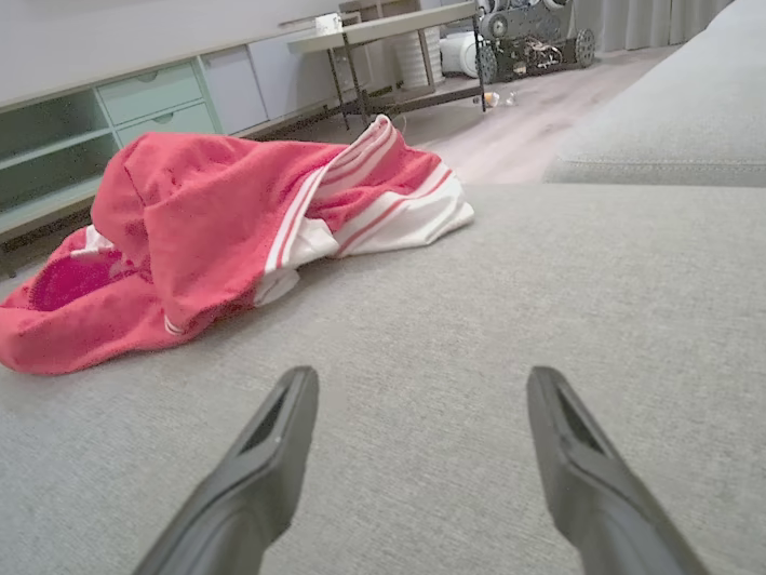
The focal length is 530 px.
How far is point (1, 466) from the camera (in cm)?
29.3
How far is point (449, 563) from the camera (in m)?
0.18
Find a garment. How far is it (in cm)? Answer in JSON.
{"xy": [220, 208], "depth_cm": 32.5}
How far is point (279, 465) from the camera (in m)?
0.09
